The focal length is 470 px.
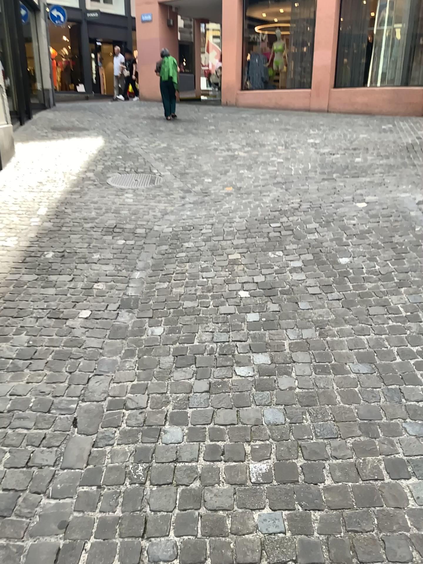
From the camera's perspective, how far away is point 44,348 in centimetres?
260

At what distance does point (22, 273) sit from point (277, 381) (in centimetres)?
218

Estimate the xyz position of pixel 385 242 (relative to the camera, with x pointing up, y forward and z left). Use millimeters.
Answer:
(259, 3629, -1354)

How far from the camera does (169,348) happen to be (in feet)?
8.48

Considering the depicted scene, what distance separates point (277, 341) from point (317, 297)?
1.83 ft

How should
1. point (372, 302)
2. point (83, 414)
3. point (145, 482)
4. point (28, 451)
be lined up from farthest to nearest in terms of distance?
point (372, 302), point (83, 414), point (28, 451), point (145, 482)

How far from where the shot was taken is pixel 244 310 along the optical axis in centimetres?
289

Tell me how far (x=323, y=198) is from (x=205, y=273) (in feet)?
5.97

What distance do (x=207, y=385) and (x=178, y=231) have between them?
2.15 metres

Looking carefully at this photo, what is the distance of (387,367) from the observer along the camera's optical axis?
2.29m

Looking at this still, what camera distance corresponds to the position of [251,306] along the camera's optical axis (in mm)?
2939

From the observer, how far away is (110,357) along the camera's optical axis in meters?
2.53

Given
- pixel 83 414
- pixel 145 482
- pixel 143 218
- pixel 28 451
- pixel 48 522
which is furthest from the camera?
pixel 143 218

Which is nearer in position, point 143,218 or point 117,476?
point 117,476

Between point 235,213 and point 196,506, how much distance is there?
315 cm

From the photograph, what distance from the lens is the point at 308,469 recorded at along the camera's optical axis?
70.3 inches

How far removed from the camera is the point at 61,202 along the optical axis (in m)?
4.98

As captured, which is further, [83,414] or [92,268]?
[92,268]

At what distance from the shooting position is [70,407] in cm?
217

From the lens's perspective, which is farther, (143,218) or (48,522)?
(143,218)

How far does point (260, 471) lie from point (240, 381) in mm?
545

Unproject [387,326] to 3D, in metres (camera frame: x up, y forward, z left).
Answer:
(-0.28, 2.62, -0.99)

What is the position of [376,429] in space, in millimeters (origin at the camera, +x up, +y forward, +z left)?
(-636, 1938, -687)
